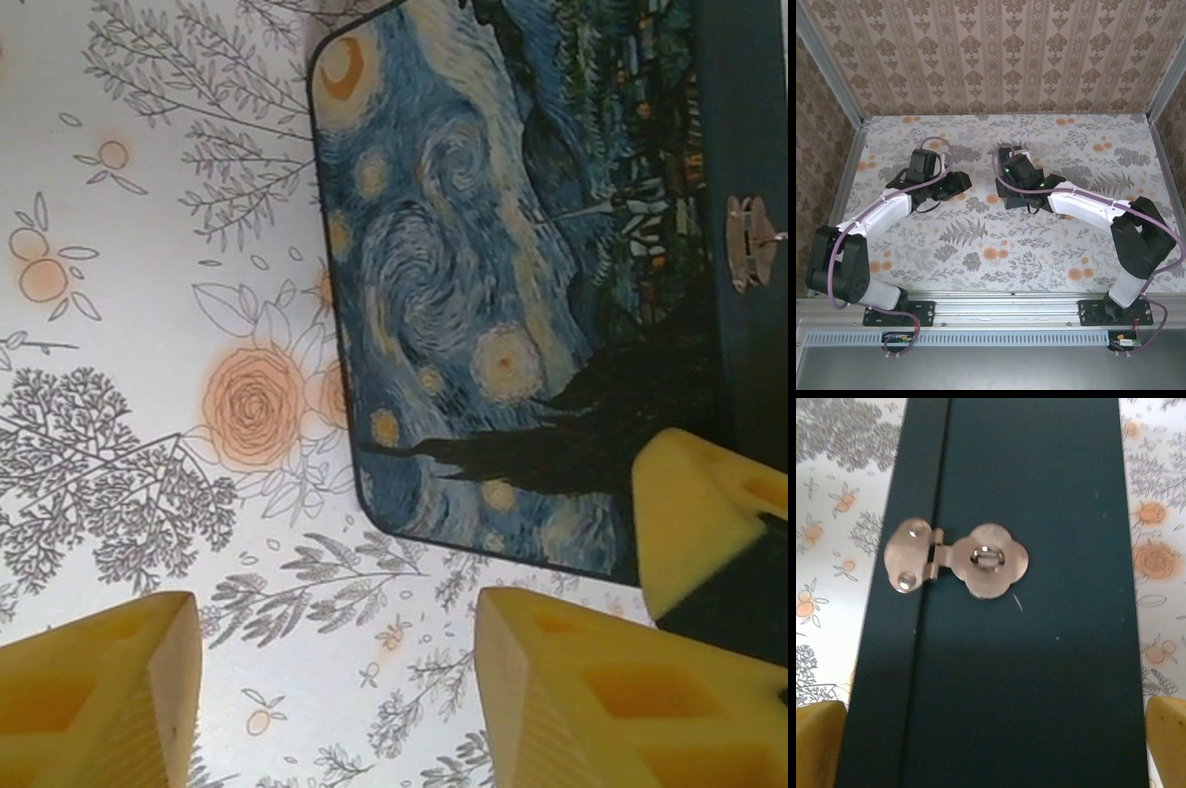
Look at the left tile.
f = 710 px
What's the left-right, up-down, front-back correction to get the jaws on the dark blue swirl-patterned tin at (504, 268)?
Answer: 4.8cm right, 0.8cm up and 12.0cm forward.
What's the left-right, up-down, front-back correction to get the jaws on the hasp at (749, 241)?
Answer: 9.9cm right, 2.4cm up and 9.5cm forward.
